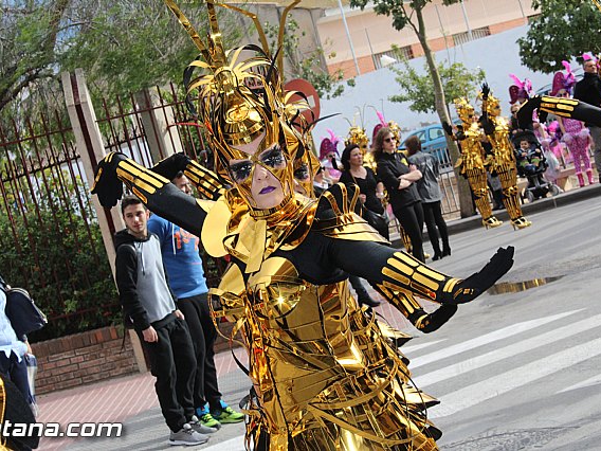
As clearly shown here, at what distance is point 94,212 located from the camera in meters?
12.4

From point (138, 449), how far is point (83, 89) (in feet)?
15.7

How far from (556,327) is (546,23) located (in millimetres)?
16990

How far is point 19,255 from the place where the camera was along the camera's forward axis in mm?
11928

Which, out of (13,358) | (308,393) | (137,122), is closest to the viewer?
(308,393)

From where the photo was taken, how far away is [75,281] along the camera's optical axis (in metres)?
11.9

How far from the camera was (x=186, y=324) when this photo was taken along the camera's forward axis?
7.62m

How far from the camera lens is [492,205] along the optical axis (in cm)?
2134

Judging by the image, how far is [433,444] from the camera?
400 cm

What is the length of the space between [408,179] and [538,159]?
6976 mm

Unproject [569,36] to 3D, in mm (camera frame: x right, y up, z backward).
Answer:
(5940, 4166, -23394)

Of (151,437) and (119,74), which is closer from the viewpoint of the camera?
(151,437)

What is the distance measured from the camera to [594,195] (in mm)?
19177

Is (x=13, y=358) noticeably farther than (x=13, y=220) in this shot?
No

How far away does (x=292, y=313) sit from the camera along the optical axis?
12.8 feet

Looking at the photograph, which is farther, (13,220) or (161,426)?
(13,220)

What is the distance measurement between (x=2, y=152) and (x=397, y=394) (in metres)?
12.9

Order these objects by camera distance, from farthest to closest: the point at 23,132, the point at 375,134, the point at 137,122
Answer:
the point at 23,132 → the point at 375,134 → the point at 137,122

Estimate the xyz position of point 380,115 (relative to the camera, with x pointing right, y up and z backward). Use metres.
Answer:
(1.21, 1.66, -16.09)

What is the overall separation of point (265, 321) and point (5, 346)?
2.86m

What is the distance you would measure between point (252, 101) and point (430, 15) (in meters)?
46.6

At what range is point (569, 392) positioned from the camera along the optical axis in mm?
6450

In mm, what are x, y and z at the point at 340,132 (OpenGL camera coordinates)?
(1421, 3316, -37997)
